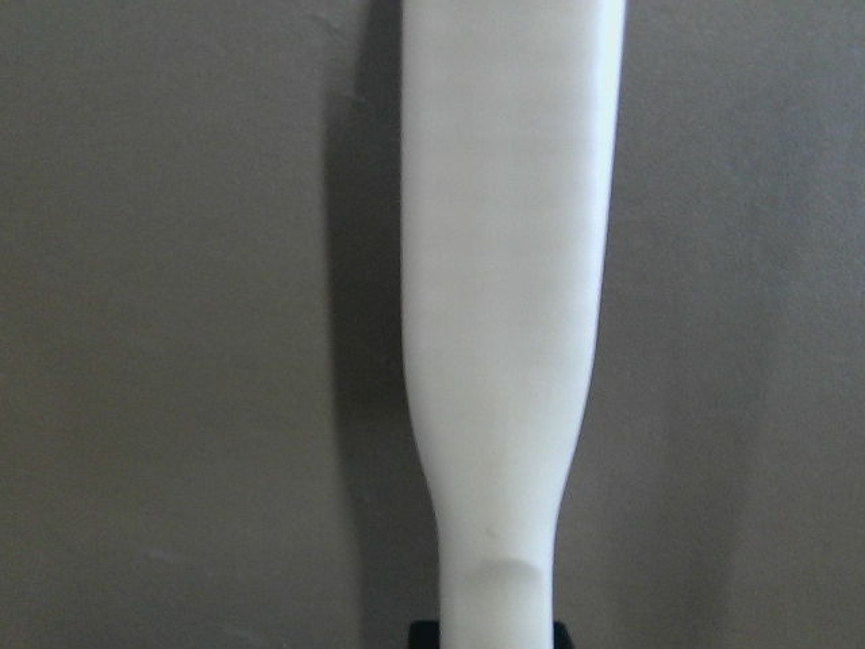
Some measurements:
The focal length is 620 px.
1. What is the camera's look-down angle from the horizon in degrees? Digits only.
83
